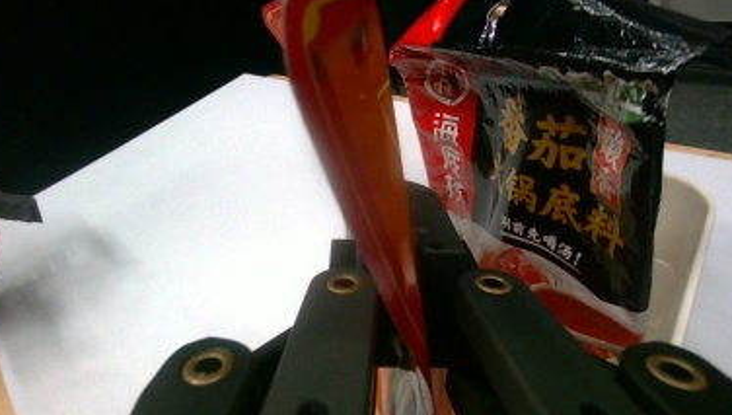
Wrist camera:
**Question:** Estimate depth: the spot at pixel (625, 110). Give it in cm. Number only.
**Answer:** 12.2

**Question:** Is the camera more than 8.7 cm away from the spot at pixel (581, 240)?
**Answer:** Yes.

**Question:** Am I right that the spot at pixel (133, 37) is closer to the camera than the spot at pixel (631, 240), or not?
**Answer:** No.

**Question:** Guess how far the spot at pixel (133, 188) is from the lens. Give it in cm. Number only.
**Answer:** 54.4

